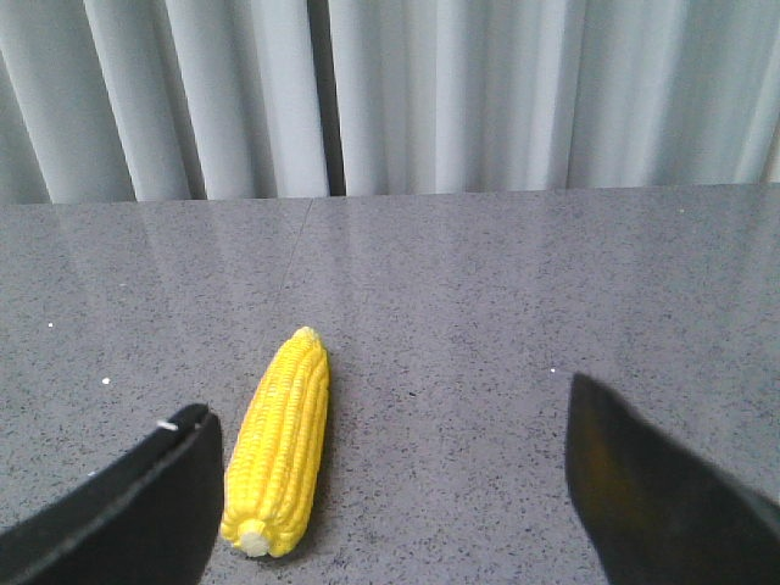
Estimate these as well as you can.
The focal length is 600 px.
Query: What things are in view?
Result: A yellow corn cob, a speckled gray surface, a pale pleated curtain or panel, and two dark gripper fingers.
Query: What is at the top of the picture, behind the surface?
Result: It is a pale gray backdrop with vertical folds, like a curtain.
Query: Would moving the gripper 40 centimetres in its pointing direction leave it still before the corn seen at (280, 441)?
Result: no
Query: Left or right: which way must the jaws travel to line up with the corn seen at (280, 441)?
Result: left
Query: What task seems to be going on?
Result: Picking up a toy corn cob
